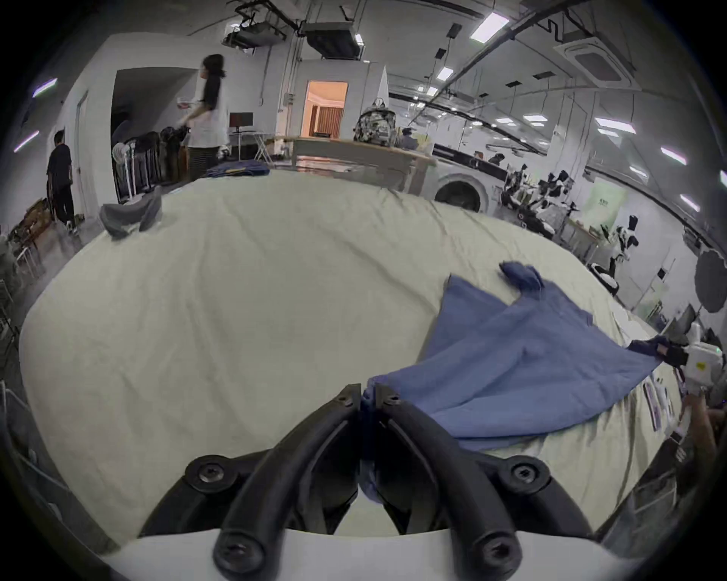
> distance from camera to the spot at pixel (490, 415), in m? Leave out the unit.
0.150
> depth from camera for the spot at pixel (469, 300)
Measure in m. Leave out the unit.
0.327
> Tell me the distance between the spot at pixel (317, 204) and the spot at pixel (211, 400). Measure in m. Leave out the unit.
0.494
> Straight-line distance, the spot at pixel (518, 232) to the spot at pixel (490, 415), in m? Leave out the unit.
0.938
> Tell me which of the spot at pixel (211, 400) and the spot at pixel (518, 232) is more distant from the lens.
spot at pixel (518, 232)
